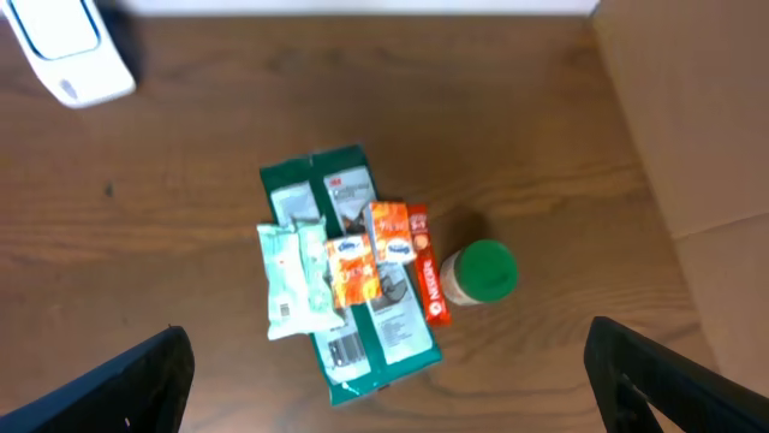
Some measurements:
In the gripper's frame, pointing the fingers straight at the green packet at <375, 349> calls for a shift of 8mm left and 256mm down.
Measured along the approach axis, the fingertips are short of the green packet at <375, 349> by 272mm.
